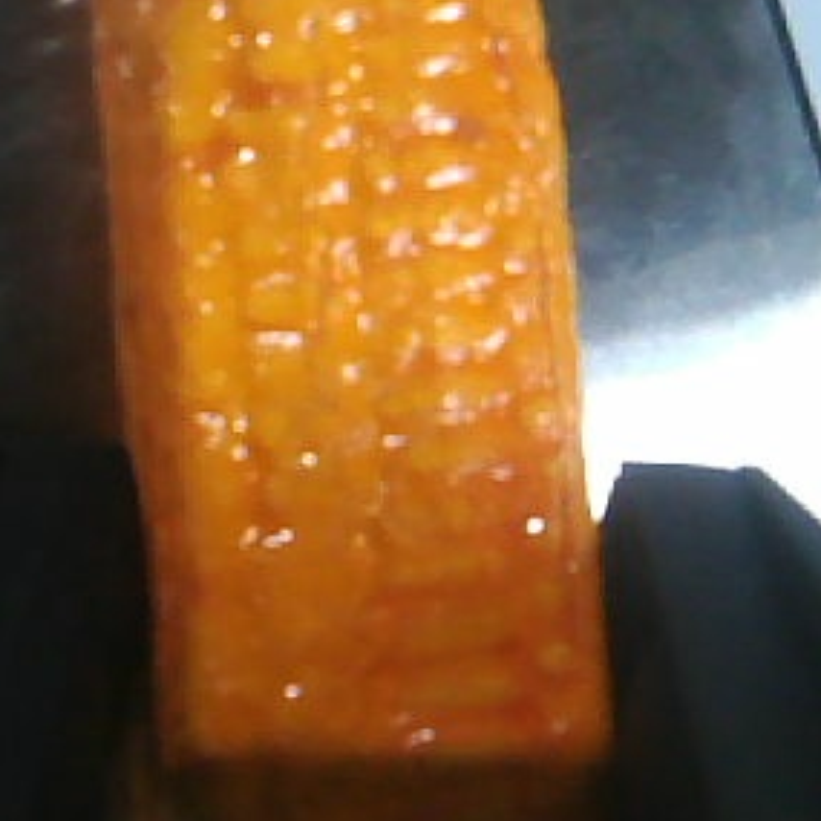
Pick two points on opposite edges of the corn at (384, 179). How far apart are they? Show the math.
Real size ≈ 3.3 cm
Edges: (113, 201), (564, 166)
Size in the image = sqrt((564 - 113)^2 + (201 - 166)^2) = 452 px
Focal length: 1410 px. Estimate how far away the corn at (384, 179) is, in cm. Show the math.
Distance = focal length * real size / size in the image = 1410 * 3.3 / 452 = 10.3 cm
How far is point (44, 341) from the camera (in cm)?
13.4
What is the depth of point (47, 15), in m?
0.136
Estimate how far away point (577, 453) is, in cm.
10.2
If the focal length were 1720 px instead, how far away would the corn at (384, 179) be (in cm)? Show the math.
Distance = focal length * real size / size in the image = 1720 * 3.3 / 452 = 12.6 cm
